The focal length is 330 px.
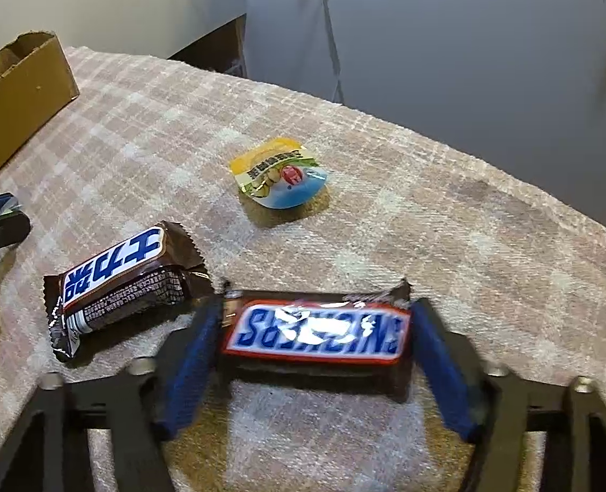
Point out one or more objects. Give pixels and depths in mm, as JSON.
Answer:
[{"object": "yellow snack packet", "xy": [280, 173], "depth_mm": 138}]

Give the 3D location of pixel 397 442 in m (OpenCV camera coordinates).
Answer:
(0.032, 0.071, 0.099)

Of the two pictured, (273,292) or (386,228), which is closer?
(273,292)

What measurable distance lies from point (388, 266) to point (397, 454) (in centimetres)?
7.6

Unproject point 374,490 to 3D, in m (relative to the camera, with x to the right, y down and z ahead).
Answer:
(0.024, 0.086, 0.091)

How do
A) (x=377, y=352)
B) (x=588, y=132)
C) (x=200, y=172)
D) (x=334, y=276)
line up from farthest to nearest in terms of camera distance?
(x=588, y=132), (x=200, y=172), (x=334, y=276), (x=377, y=352)

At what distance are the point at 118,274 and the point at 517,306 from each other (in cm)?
16.4

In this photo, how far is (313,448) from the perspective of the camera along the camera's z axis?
0.329ft

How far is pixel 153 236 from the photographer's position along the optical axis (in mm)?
121

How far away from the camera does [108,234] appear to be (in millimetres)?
147

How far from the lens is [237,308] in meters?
0.113

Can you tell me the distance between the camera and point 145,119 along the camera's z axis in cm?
19.1

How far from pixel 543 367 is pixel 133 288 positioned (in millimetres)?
167

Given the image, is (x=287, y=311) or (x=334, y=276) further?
(x=334, y=276)

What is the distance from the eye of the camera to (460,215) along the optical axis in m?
0.144

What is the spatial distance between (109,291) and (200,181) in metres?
0.075

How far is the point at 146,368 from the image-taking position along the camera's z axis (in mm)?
75

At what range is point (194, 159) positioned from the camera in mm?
170
